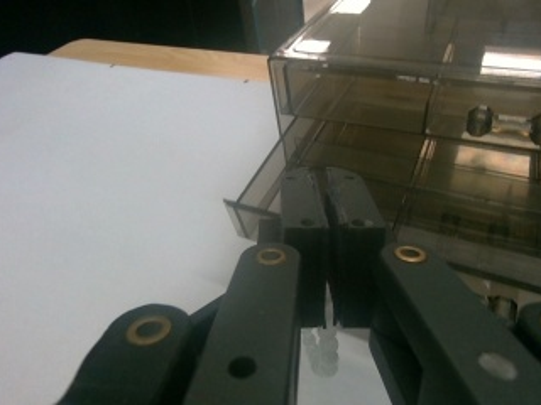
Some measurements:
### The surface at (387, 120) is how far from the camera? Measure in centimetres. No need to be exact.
18

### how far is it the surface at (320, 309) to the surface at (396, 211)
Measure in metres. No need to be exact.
0.17

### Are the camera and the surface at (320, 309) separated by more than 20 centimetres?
no

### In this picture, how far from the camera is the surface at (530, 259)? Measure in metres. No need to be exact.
0.20

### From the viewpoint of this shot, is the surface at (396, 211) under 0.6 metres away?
yes

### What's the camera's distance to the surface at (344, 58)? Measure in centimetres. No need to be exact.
18

